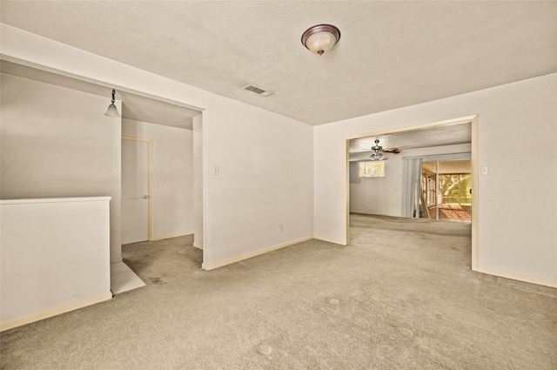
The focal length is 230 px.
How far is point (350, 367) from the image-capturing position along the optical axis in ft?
5.07

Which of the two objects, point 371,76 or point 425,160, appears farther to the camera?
point 425,160

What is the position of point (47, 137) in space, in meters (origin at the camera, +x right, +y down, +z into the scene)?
(-2.98, -0.62, 3.00)

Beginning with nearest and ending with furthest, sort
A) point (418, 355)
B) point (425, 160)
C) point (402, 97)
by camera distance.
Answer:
point (418, 355) < point (402, 97) < point (425, 160)

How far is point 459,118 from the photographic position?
3379 millimetres

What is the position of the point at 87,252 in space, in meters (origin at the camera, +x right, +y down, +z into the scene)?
(-1.91, 0.68, 2.33)

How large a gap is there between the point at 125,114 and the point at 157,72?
2.03 meters

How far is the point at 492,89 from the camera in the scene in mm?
3137

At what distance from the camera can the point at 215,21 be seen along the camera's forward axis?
187 centimetres

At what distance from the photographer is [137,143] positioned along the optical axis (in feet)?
15.8

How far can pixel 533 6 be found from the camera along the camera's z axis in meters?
1.71

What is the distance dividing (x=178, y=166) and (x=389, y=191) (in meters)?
7.62

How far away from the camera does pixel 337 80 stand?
2930 millimetres

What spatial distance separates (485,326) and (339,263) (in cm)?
178

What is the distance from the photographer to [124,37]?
2.08 meters

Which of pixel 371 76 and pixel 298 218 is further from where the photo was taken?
pixel 298 218

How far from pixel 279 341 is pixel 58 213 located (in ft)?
7.55

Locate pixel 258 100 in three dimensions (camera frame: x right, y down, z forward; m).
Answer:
(-0.31, -1.34, 3.68)

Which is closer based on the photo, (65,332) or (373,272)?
(65,332)

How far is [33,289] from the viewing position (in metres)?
2.06

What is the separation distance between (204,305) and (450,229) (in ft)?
21.6

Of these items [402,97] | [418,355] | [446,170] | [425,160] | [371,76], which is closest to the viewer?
[418,355]

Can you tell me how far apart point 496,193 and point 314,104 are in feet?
9.27
